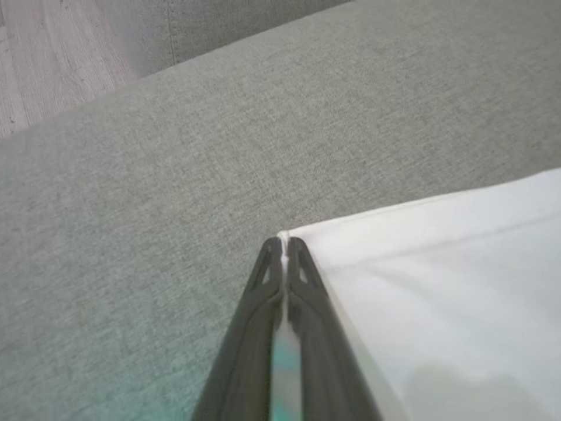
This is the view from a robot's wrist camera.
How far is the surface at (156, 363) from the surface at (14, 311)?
~0.062 m
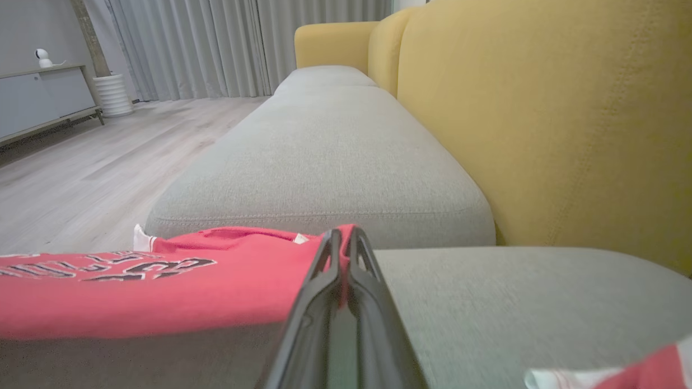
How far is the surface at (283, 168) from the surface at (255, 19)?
~3.196 m
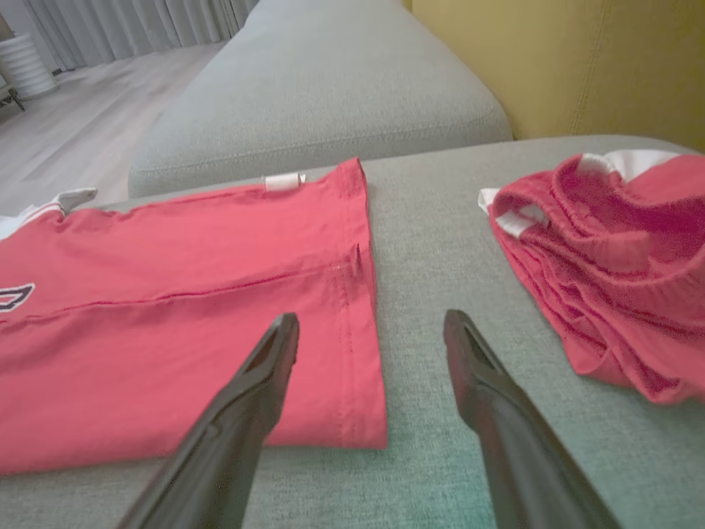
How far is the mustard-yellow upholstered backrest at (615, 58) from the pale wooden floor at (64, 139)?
~2.177 m
